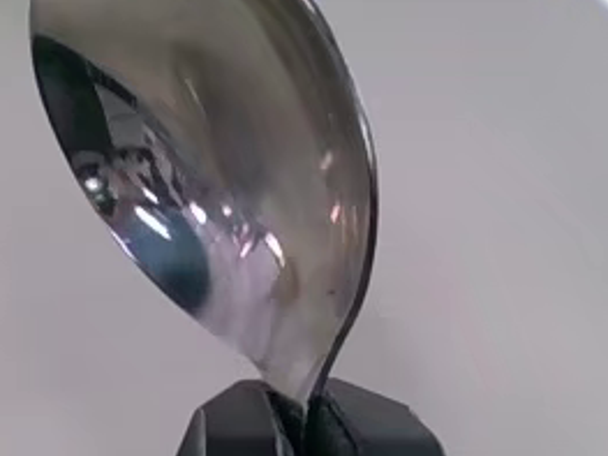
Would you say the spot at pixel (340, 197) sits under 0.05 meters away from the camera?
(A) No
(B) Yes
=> (A)
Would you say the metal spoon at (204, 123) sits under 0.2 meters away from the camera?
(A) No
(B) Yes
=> (B)
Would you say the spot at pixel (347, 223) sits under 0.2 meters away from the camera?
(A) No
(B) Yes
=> (B)
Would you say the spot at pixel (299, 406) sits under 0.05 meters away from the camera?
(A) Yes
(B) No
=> (B)
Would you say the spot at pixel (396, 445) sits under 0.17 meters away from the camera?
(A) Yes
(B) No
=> (A)
